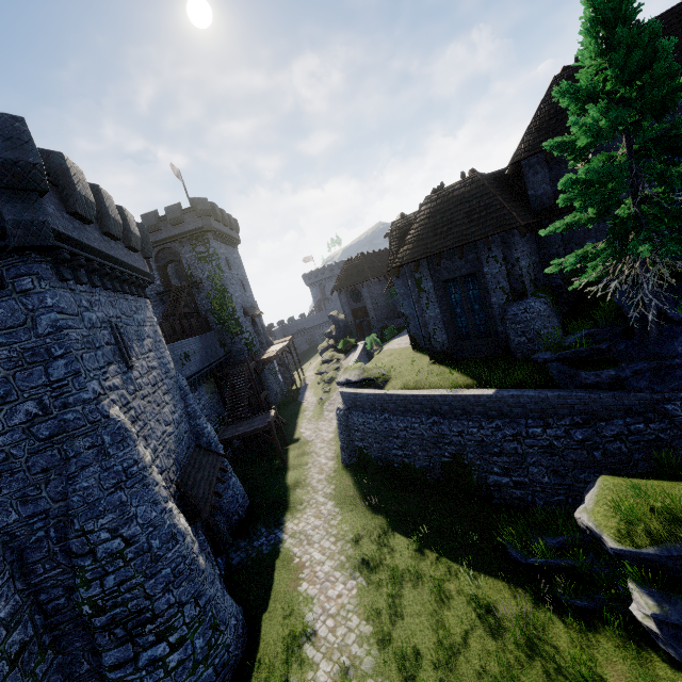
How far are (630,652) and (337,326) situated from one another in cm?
3987

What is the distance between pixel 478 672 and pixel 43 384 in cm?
1384

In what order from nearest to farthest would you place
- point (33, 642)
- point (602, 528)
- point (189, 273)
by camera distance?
point (602, 528) → point (33, 642) → point (189, 273)

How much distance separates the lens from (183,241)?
115 ft

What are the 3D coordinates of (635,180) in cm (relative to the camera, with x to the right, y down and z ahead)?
(813, -442, 941)

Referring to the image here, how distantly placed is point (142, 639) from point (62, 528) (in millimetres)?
3884

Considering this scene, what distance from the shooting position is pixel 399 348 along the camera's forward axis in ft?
86.5

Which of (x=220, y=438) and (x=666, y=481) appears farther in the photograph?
(x=220, y=438)

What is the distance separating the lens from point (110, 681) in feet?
31.4

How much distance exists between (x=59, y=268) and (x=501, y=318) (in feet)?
56.7

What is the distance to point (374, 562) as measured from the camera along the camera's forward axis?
13.4 meters

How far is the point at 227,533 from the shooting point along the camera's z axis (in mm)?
17297

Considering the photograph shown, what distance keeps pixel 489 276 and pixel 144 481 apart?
1612 centimetres

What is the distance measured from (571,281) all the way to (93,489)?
2046 centimetres

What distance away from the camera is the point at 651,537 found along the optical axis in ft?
24.5

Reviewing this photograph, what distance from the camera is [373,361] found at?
25.5 metres

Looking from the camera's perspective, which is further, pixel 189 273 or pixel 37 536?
pixel 189 273

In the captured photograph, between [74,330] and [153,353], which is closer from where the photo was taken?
[74,330]

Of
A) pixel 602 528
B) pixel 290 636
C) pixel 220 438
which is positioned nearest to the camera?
pixel 602 528

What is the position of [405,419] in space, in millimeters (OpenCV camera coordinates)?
(3096, 3761, 16375)

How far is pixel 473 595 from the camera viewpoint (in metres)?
10.9

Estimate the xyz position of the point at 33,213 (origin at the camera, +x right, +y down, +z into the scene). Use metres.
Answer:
(-7.93, -3.29, 8.80)

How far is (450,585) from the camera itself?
11.5 metres
